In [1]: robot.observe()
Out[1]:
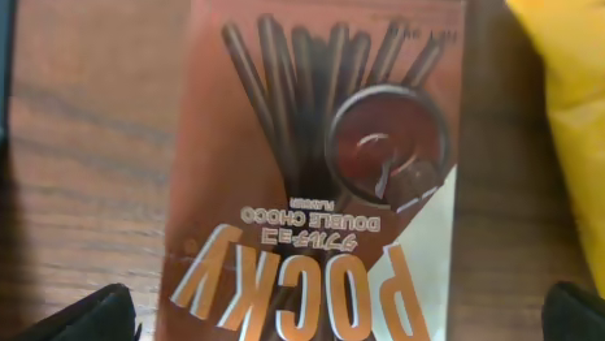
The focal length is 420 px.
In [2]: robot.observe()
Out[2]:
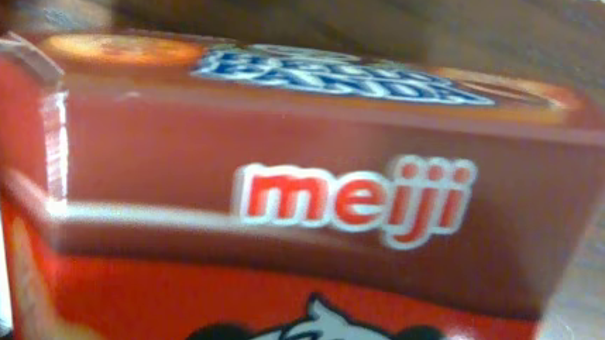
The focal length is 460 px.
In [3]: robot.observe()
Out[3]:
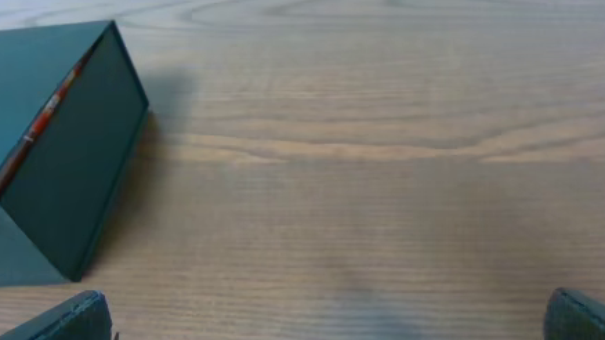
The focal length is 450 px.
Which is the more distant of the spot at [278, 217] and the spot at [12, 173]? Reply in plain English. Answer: Ranking the spot at [278, 217] and the spot at [12, 173] by depth, the farther comes out as the spot at [278, 217].
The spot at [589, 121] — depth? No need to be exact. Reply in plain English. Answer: The camera's distance to the spot at [589, 121] comes out to 13 in.
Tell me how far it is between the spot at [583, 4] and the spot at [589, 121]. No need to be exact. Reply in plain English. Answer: The distance from the spot at [583, 4] to the spot at [589, 121] is 8 in.
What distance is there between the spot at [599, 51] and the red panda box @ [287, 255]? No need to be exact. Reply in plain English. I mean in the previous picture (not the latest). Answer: The straight-line distance between the spot at [599, 51] and the red panda box @ [287, 255] is 3 in.
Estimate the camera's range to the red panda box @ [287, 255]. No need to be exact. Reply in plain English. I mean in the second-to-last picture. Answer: Relative to the camera, the red panda box @ [287, 255] sits at a depth of 2 in.
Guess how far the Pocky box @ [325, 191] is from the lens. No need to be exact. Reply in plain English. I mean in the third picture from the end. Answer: Seen from the camera, the Pocky box @ [325, 191] lies at a depth of 4 in.
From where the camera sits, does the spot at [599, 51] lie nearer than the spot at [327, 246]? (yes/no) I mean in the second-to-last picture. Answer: no
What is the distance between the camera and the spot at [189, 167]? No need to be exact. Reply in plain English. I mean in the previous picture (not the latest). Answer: The depth of the spot at [189, 167] is 2 in.
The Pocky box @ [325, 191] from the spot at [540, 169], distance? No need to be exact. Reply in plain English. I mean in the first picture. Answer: A string stretched from the Pocky box @ [325, 191] to the spot at [540, 169] would measure 3 in.
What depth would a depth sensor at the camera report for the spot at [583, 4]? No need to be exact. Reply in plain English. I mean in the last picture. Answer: In camera coordinates, the spot at [583, 4] has a depth of 18 in.
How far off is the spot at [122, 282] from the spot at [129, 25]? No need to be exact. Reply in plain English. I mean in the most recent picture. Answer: The actual distance between the spot at [129, 25] and the spot at [122, 282] is close to 14 in.
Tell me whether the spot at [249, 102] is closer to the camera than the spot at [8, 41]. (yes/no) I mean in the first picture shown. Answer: yes
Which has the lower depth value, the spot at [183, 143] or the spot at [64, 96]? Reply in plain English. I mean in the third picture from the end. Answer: Comparing the spot at [183, 143] with the spot at [64, 96], the nearer to the camera is the spot at [183, 143].
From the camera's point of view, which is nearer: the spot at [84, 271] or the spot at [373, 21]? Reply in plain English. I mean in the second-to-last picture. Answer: Checking the spot at [84, 271] against the spot at [373, 21], the one with less depth is the spot at [84, 271].
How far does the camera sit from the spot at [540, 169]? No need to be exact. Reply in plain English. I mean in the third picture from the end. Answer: The camera sees the spot at [540, 169] at a depth of 5 in.
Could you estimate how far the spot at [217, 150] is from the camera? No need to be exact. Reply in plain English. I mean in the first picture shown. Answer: Seen from the camera, the spot at [217, 150] lies at a depth of 4 in.
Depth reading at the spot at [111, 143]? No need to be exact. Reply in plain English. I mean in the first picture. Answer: The spot at [111, 143] has a depth from the camera of 6 in.
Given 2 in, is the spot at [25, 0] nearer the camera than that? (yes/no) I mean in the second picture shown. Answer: no
